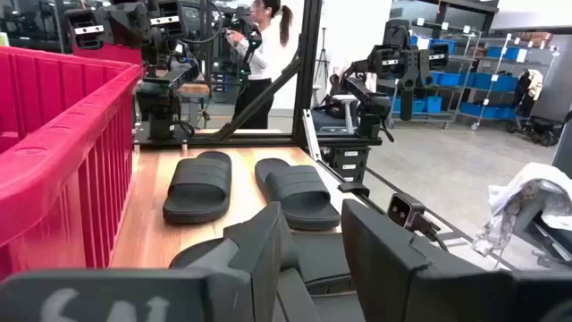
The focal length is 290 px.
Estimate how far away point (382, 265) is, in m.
0.072
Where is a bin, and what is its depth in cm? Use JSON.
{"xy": [46, 156], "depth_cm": 9.9}
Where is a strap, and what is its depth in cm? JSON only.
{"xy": [292, 180], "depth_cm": 48.1}
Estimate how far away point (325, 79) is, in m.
3.575
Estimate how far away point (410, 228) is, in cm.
43.8
